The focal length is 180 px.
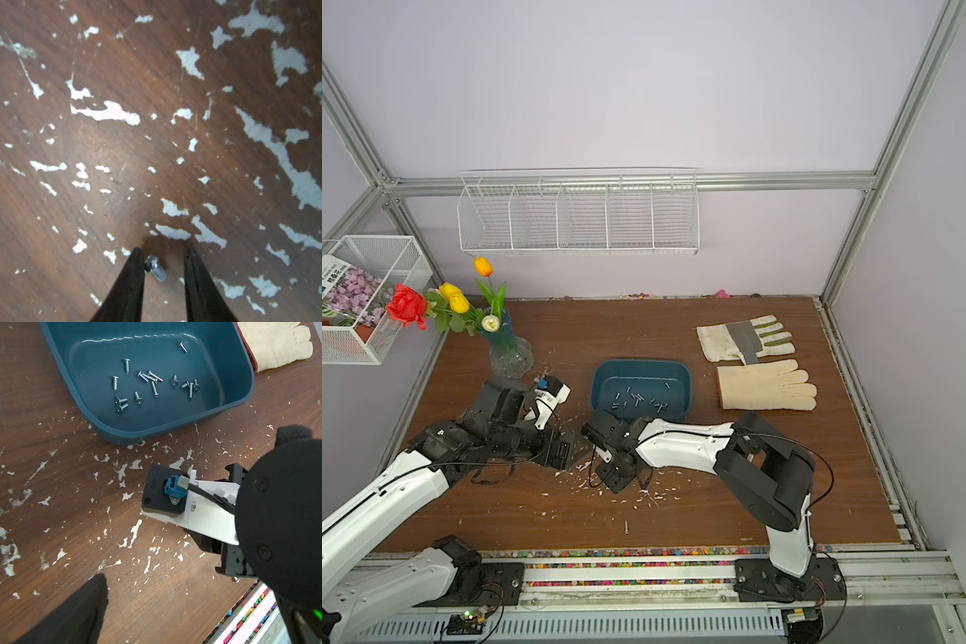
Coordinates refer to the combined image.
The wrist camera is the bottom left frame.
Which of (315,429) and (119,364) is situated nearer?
(119,364)

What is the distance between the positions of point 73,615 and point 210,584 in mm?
231

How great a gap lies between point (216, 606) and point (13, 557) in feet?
0.82

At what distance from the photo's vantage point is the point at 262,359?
32.4 centimetres

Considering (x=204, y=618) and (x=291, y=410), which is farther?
(x=291, y=410)

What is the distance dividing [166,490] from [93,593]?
0.212 feet

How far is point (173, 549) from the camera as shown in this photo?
0.25 meters

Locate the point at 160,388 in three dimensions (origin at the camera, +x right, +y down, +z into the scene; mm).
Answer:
(2, -132, 273)

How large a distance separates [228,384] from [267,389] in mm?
124

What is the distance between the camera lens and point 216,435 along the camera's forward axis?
11.53 inches

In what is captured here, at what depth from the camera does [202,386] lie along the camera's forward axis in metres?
0.29

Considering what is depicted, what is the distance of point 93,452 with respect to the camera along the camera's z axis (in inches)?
9.45

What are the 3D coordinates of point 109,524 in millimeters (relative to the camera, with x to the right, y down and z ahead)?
(-60, 47, 234)

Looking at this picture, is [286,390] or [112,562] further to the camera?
[286,390]

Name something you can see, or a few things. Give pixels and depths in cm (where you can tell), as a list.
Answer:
- storage box (154, 433)
- dozen screws (152, 382): 26.8 cm

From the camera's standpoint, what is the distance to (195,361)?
0.972ft

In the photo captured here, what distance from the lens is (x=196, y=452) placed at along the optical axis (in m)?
0.28

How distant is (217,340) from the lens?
0.27 metres
